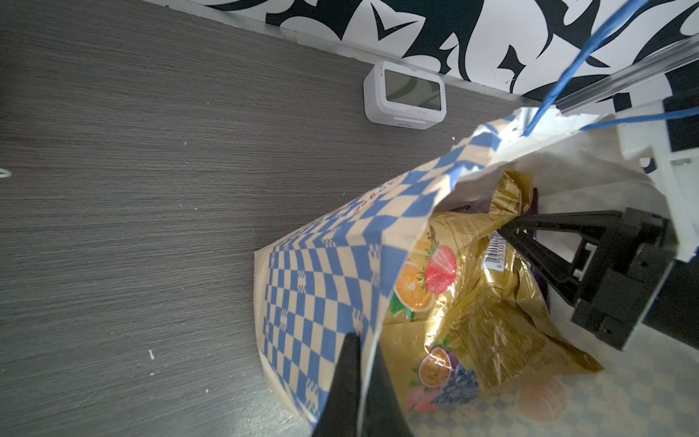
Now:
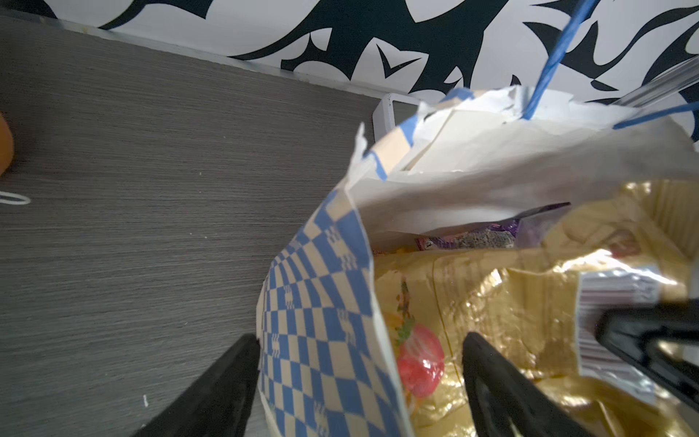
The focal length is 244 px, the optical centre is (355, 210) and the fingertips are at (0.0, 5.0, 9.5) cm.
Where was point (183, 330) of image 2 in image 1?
[181, 294]
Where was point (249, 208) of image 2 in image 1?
[237, 180]
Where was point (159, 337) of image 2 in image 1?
[158, 301]
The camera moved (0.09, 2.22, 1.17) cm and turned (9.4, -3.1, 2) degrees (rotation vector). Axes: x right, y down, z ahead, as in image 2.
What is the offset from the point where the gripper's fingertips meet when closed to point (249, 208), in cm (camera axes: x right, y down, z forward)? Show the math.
Match in image 1: (237, 180)
Lens distortion: small, but non-square pixels can throw off triangulation
Depth by eye ≈ 30.1 cm
Right of the camera = (x − centre x) × depth / focal length = (249 − 355) × 30.1 / 244 = -13.1 cm
Down from the camera = (y − centre y) × depth / focal length = (208 − 210) × 30.1 / 244 = -0.2 cm
Offset = (right, down, depth) − fingertips = (-13.1, -0.2, 30.1) − (0.0, 5.0, 9.5) = (-13.1, -5.2, 20.6) cm
If I closed now, would that point be between the fingertips? no
